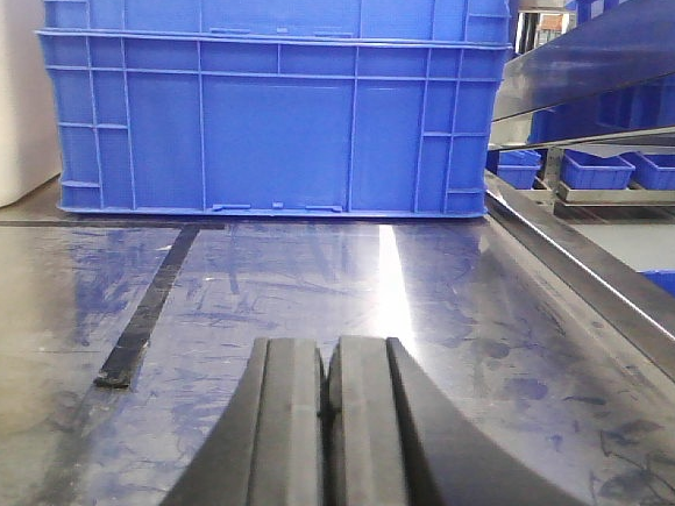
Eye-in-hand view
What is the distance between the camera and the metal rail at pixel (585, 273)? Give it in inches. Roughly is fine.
approximately 16 inches
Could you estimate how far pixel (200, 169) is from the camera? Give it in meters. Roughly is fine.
approximately 0.53 meters
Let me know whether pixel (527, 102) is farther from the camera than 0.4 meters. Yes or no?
yes
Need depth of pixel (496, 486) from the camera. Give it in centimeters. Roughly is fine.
approximately 7 centimeters
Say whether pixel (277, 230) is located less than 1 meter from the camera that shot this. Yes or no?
yes
